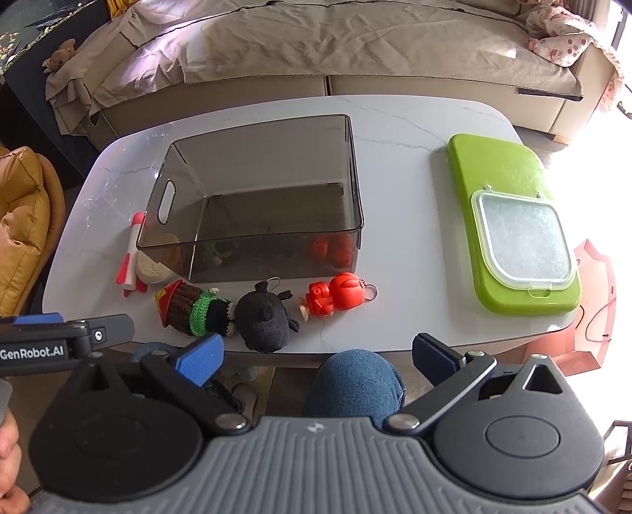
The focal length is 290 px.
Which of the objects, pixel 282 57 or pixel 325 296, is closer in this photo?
pixel 325 296

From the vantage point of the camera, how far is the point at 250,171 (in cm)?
48.7

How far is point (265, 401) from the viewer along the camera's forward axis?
0.684m

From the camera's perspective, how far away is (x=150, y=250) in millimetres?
335

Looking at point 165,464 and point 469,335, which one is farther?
point 469,335

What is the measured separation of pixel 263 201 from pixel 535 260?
47.3 centimetres

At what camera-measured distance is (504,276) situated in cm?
37.1

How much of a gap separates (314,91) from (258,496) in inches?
45.84

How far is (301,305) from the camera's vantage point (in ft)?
1.289

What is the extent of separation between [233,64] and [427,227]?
89.2cm

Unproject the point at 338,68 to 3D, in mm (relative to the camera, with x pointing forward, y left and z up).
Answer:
(861, -77, 697)

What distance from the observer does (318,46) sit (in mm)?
793

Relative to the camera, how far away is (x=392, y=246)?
0.450 metres

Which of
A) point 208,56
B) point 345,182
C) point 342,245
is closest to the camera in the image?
point 342,245

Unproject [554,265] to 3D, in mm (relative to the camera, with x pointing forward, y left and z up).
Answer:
(367, -391, 3)

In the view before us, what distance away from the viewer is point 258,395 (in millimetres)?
685

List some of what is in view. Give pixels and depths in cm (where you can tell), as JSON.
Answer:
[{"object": "white marble table", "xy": [403, 166], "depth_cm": 51.5}, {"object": "clear window", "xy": [514, 229]}, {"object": "black plush", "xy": [265, 320], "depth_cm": 35.9}, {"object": "covered sofa", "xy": [336, 44], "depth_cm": 78.2}, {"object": "smoky clear bin", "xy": [257, 206]}, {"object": "red hat", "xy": [169, 295], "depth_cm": 38.4}]

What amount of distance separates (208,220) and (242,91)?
0.727 meters
